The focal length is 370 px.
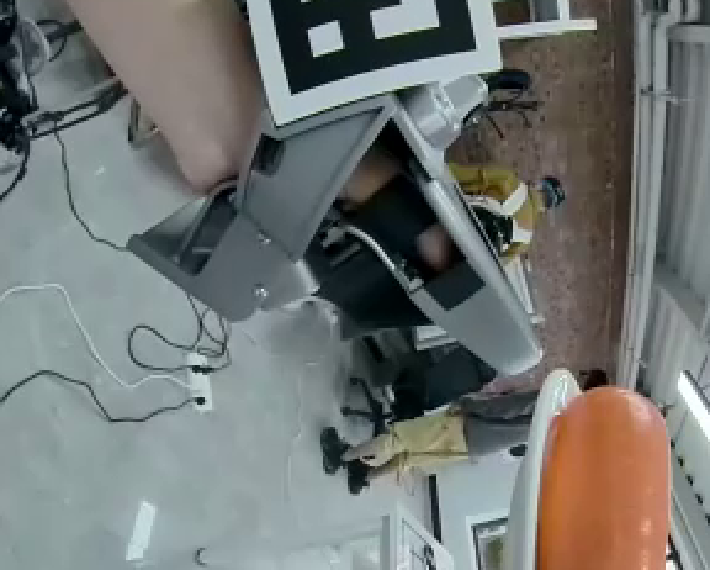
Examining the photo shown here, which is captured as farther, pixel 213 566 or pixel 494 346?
pixel 213 566

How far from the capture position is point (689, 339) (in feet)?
7.457

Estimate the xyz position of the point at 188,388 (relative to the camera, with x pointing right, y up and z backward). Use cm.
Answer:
(-67.0, -36.4, -150.2)

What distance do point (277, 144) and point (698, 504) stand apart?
435.8cm

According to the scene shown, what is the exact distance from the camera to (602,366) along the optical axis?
136.42 inches

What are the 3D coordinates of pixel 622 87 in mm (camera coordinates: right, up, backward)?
(1712, 1587, -2249)

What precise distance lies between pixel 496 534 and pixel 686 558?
215.5 cm

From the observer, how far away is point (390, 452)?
230.6 cm

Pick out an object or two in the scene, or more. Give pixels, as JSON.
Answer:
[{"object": "whole carrot", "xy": [602, 499]}, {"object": "white plate", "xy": [526, 489]}]

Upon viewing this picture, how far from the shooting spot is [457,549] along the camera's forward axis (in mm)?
3283

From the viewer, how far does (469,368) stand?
2.784 m

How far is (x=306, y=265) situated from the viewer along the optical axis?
6.94 inches

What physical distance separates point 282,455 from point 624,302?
314.3 centimetres

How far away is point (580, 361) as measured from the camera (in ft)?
11.397

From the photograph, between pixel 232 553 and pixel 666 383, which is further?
pixel 666 383

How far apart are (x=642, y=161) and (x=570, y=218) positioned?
2.453ft

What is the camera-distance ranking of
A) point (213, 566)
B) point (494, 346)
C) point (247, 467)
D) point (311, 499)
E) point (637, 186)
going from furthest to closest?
point (637, 186)
point (311, 499)
point (247, 467)
point (213, 566)
point (494, 346)

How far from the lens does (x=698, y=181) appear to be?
202.3 centimetres
